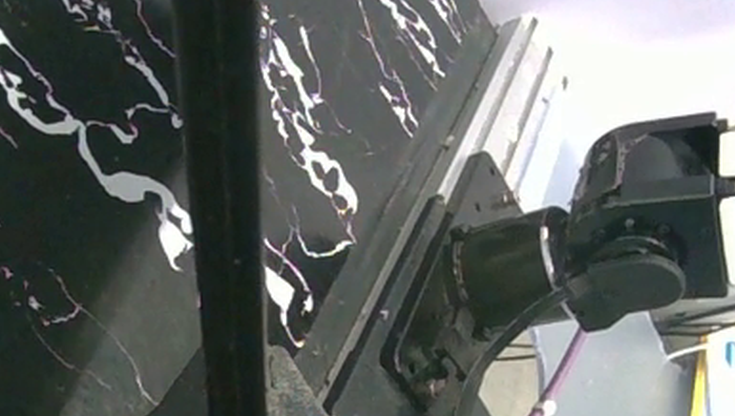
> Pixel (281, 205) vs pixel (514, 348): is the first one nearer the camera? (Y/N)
Y
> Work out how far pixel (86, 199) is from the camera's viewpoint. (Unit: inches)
11.2 inches
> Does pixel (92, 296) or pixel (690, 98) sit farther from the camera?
pixel (690, 98)
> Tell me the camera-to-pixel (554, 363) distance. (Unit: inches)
22.5 inches
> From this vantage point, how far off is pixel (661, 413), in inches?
28.2 inches
